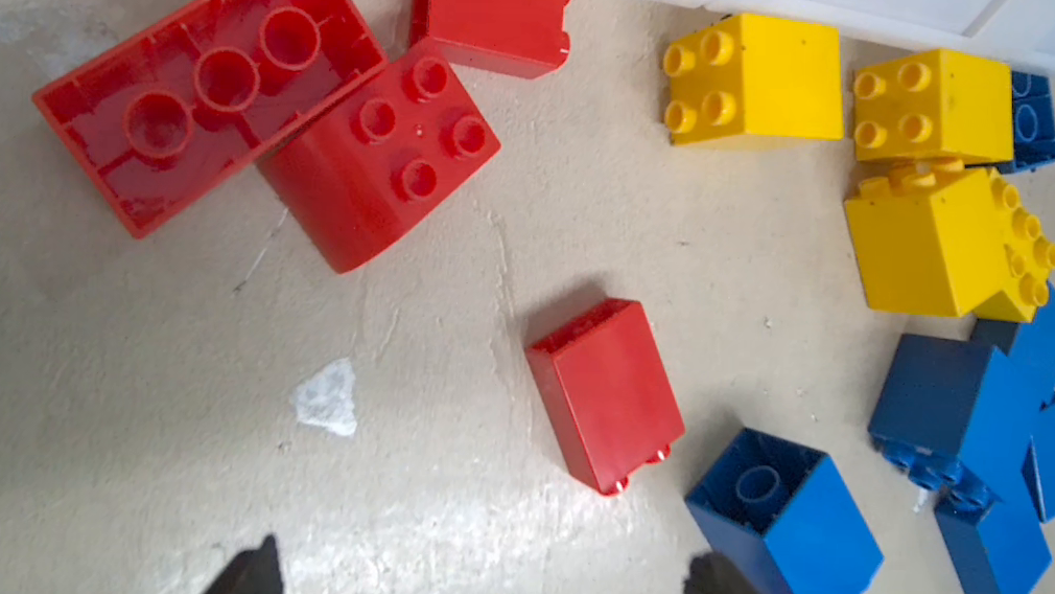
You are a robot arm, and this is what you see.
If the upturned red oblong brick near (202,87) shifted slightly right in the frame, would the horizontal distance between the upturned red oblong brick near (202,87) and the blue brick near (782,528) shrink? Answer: Yes.
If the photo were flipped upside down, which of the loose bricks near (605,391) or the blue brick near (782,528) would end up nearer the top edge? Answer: The blue brick.
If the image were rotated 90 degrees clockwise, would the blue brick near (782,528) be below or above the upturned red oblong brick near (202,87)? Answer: Below.
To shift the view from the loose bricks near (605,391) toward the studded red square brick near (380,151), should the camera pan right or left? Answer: Left.
